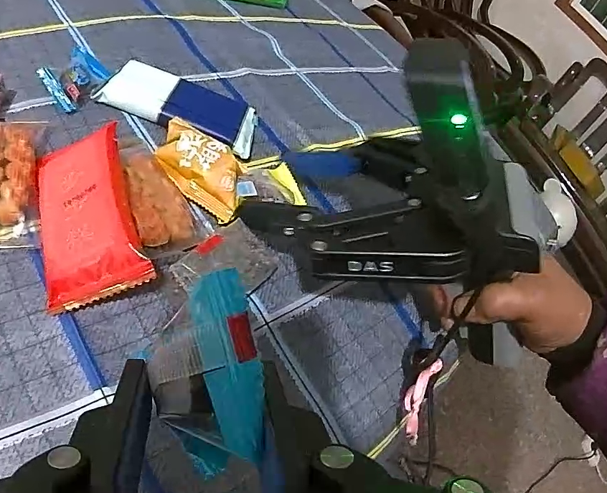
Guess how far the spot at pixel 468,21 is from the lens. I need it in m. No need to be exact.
2.00 metres

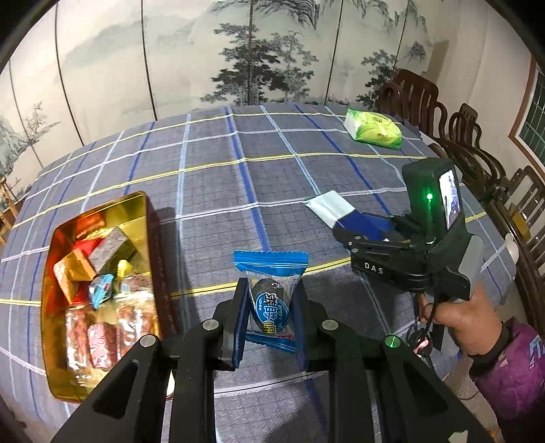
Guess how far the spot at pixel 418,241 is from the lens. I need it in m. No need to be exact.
0.14 metres

